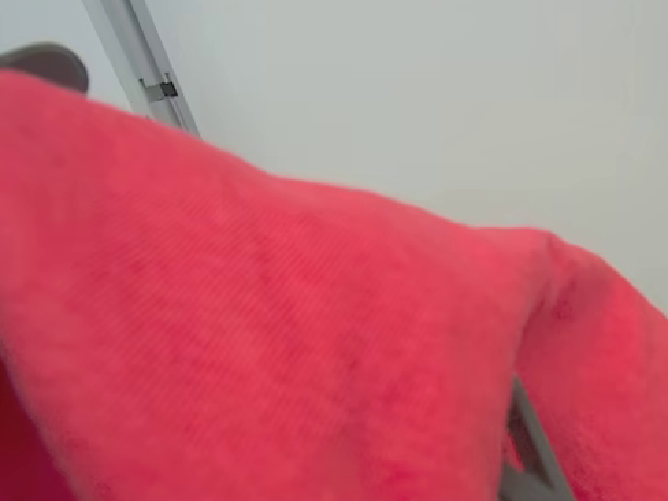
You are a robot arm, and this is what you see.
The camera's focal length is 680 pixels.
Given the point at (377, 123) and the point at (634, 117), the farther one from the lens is the point at (377, 123).
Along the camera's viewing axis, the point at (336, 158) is 963 millimetres out.
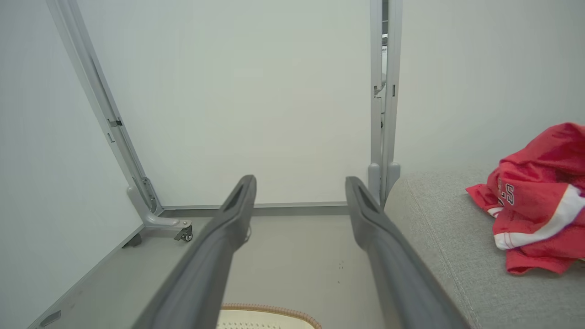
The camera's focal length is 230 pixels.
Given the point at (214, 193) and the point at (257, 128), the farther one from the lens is the point at (214, 193).
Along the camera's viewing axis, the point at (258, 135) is 825 millimetres out.
